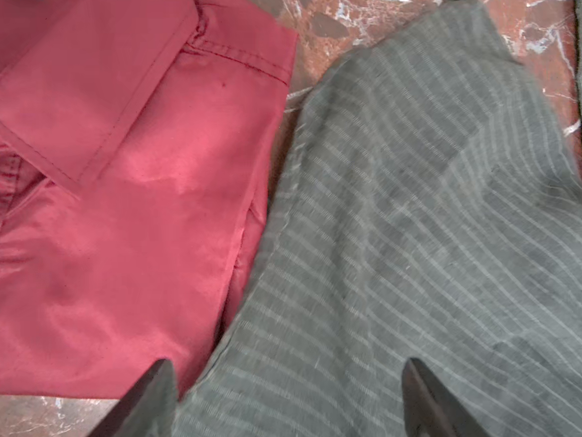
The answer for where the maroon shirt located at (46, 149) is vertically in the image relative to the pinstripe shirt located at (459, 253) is up.
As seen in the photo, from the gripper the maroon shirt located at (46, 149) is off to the left.
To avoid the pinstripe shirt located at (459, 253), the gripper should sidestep left.
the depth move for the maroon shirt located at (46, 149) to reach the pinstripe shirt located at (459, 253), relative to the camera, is farther
